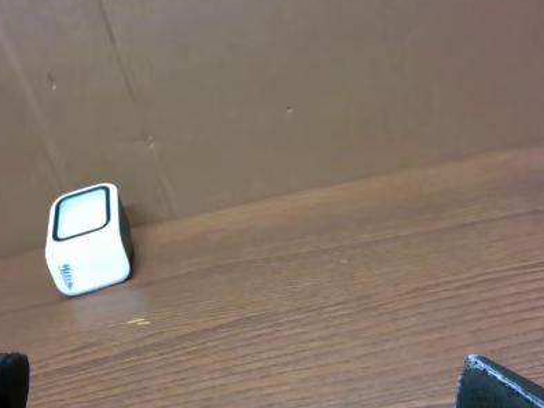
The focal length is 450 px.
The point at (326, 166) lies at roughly 24.8 inches from the camera.
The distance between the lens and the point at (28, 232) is 26.1 inches.
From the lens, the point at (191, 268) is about 20.2 inches away.
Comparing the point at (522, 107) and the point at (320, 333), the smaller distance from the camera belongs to the point at (320, 333).
